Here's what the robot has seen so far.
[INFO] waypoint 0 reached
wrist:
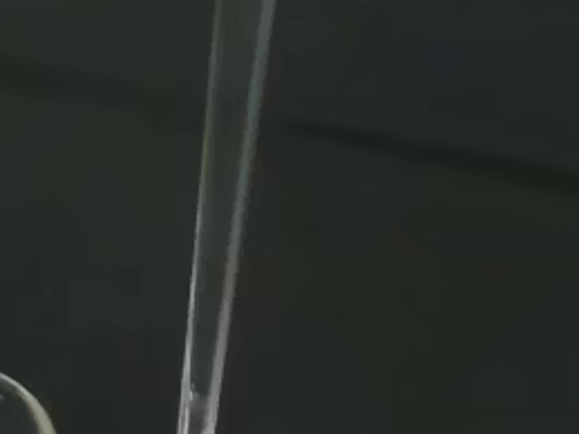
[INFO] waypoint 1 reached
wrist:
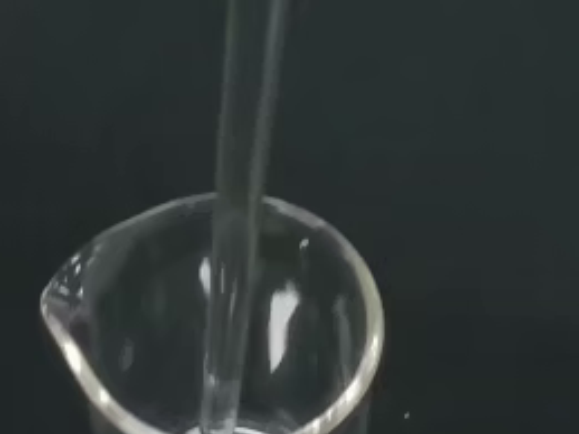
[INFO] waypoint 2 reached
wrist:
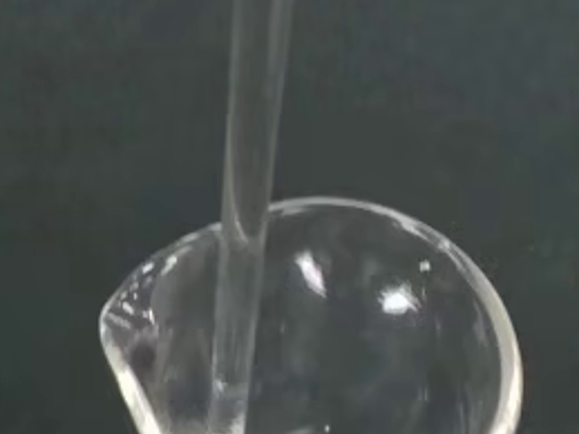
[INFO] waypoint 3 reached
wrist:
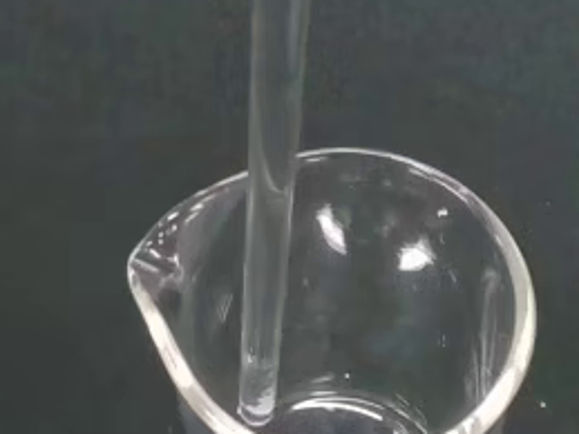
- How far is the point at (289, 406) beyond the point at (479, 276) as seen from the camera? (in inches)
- around 3.0 inches
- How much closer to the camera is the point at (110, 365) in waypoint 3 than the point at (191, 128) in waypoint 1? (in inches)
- 4.1 inches
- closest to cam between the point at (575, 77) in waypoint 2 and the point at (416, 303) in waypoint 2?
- the point at (416, 303) in waypoint 2
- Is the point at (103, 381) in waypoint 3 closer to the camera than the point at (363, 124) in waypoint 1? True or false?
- true
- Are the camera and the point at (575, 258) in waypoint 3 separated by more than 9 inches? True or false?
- true
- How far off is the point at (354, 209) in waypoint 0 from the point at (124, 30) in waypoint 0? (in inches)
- around 6.6 inches
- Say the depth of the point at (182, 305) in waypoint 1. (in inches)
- around 12.9 inches
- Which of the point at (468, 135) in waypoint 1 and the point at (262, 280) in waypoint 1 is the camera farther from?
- the point at (468, 135) in waypoint 1
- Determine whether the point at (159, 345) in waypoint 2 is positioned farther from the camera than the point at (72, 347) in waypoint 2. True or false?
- false
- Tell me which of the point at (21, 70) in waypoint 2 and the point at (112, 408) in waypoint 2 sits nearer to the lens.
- the point at (112, 408) in waypoint 2
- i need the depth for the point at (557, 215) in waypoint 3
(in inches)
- around 14.7 inches
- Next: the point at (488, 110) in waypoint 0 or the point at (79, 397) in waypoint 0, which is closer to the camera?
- the point at (79, 397) in waypoint 0
